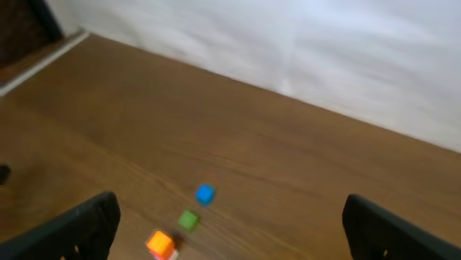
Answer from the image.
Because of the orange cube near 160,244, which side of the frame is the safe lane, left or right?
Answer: Right.
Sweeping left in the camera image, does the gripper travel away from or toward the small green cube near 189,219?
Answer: Toward.
